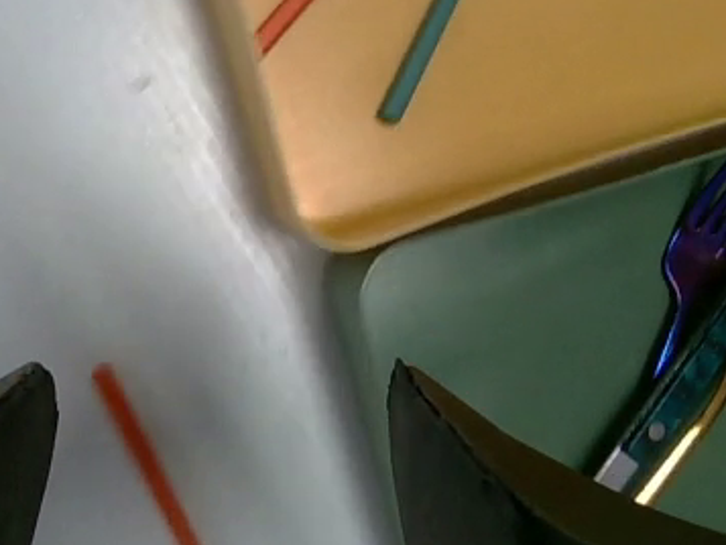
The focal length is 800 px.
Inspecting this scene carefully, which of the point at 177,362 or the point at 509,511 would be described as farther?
the point at 177,362

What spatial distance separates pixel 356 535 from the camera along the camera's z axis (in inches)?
10.72

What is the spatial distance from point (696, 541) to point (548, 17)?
0.23 m

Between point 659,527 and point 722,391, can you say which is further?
point 722,391

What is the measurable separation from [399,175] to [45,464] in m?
0.16

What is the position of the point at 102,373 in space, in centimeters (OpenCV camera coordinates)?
(-8.4, 3.2, 24.7)

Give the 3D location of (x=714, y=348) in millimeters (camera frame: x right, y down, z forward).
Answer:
(118, 26, 285)

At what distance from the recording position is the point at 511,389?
0.921 feet

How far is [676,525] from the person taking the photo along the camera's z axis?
0.08 metres

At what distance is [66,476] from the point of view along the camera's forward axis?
0.25m

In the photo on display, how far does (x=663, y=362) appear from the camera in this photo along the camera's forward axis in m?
0.29

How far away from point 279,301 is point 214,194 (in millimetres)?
41

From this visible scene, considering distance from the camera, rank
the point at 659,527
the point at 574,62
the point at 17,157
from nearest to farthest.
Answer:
the point at 659,527 < the point at 17,157 < the point at 574,62

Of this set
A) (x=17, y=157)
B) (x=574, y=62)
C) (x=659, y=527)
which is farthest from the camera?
(x=574, y=62)

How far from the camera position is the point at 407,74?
0.26 meters

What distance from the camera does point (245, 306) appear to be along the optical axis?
257 millimetres

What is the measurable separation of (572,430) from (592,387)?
0.054 ft

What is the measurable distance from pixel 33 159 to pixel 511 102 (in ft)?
0.51

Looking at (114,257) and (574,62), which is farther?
(574,62)

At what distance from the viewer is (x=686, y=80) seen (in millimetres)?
285

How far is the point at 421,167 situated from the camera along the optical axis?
0.27 meters

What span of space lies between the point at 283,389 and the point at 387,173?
0.08 metres

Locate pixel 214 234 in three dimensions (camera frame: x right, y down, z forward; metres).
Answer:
(-0.048, -0.012, 0.253)
